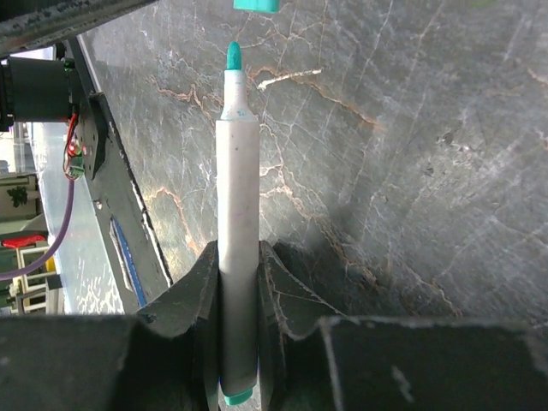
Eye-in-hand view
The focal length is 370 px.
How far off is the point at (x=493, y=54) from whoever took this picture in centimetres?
approx. 8.2 centimetres

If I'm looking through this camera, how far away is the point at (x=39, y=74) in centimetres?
approx. 33.7 centimetres

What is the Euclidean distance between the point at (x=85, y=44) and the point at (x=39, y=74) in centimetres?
approx. 5.4 centimetres

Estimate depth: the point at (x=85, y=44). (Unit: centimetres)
approx. 35.4 centimetres

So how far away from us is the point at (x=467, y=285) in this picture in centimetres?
approx. 9.1 centimetres

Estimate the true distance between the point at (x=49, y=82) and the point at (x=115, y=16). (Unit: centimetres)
approx. 31.5 centimetres

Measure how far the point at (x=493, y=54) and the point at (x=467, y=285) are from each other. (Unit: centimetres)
approx. 5.2 centimetres

